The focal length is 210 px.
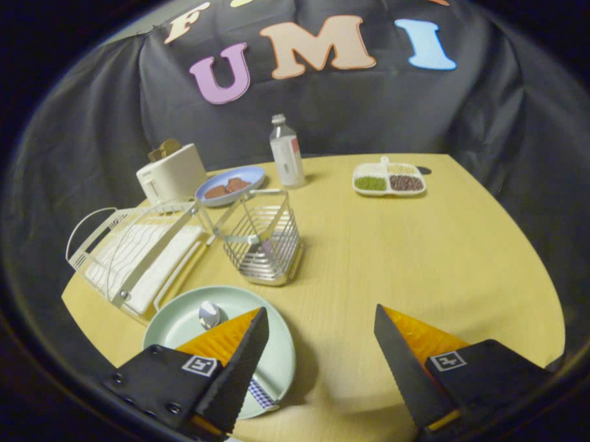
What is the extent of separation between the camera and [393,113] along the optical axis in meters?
0.58

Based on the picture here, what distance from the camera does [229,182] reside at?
60.7 cm

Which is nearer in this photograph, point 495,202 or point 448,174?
point 495,202

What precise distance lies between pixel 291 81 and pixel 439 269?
0.79 m

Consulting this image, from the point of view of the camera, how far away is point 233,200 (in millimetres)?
502

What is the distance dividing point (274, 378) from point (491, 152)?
2.977ft

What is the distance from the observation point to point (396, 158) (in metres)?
0.59

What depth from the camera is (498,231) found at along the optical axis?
0.834 ft

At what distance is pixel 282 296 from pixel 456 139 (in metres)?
0.76

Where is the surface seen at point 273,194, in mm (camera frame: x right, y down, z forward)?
(-29, -41, 286)

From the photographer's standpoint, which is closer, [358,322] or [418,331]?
[418,331]

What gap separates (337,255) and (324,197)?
0.19 meters

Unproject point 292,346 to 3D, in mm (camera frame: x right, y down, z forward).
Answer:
(-7, 133, 167)

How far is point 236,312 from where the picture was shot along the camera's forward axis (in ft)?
0.79

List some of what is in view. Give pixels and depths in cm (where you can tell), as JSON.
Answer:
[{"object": "white toaster", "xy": [171, 175], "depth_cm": 51.7}, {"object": "clear bottle", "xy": [286, 152]}, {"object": "table", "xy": [443, 260], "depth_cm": 24.3}, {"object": "blue plate", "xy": [230, 184], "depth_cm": 58.7}, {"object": "wire basket", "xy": [263, 243]}, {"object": "pale green plate", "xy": [187, 319], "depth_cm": 24.0}]

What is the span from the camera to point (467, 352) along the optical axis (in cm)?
5.1

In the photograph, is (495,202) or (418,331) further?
(495,202)

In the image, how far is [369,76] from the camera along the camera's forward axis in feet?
1.70
